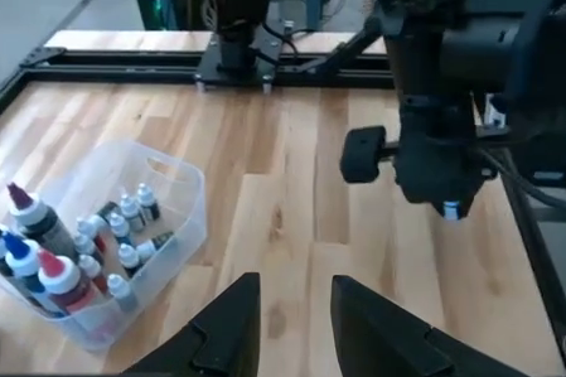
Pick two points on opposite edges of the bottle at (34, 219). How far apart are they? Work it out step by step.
True size ≈ 7.5 cm
Edge pixels: (12, 201), (76, 252)
Apparent size = √((76 − 12)² + (252 − 201)²) = 82 px
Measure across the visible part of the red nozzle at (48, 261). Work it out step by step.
True size ≈ 2.6 cm
Edge pixels: (38, 252), (61, 274)
Apparent size = √((61 − 38)² + (274 − 252)²) = 32 px
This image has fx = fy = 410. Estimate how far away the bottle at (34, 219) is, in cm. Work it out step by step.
Depth = focal length × true size ÷ apparent size = 410 × 7.5 ÷ 82 = 37.5 cm
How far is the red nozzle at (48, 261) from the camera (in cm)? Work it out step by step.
Depth = focal length × true size ÷ apparent size = 410 × 2.6 ÷ 32 = 33.3 cm
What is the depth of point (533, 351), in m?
0.37
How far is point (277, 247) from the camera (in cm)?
45.6
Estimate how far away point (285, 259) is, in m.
0.45
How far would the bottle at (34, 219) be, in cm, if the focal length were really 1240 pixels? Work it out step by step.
Depth = focal length × true size ÷ apparent size = 1240 × 7.5 ÷ 82 = 113.4 cm
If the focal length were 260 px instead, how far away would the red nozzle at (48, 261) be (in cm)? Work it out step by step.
Depth = focal length × true size ÷ apparent size = 260 × 2.6 ÷ 32 = 21.1 cm
